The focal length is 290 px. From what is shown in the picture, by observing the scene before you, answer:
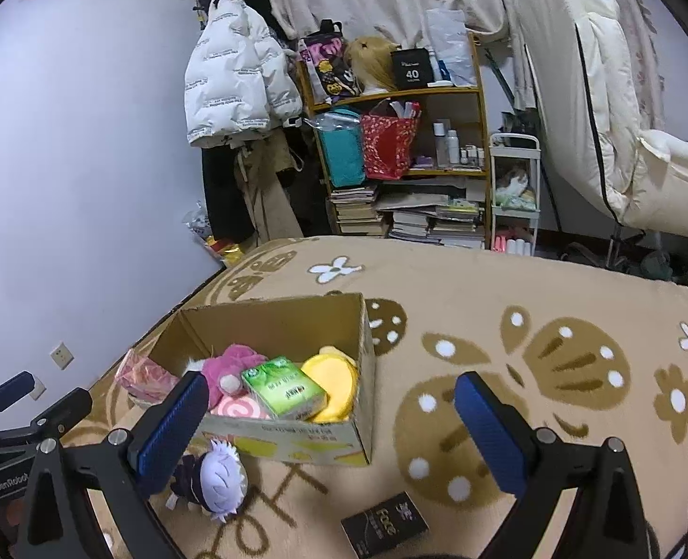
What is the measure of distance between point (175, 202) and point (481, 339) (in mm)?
1341

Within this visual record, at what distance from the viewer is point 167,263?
3.904 ft

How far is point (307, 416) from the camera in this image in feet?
0.820

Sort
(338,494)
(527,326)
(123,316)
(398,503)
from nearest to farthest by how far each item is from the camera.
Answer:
(398,503), (338,494), (527,326), (123,316)

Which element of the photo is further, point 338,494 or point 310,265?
point 310,265

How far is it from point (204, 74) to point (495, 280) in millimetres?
1078

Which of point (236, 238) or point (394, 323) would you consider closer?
point (394, 323)

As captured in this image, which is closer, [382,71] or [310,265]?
[310,265]

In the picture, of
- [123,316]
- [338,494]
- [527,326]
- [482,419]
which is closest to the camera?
[482,419]

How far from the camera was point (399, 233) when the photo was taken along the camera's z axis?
4.100 ft

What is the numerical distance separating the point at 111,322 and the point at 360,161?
1.250 m

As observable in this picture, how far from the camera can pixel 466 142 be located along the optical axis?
3.581ft

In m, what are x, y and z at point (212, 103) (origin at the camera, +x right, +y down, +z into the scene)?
(-0.437, -0.601, 0.786)

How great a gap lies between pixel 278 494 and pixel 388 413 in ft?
0.488

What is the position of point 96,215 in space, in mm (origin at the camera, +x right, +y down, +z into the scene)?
(-1000, -271, 852)

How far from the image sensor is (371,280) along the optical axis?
0.501 meters

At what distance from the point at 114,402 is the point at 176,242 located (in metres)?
1.015

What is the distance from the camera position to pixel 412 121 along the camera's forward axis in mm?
922

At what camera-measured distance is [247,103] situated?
825 mm

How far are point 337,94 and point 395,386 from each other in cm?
110.6

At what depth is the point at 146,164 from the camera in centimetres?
100.5

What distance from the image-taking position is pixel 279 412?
0.753 ft

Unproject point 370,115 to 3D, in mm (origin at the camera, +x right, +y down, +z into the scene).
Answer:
(103, -605, 957)
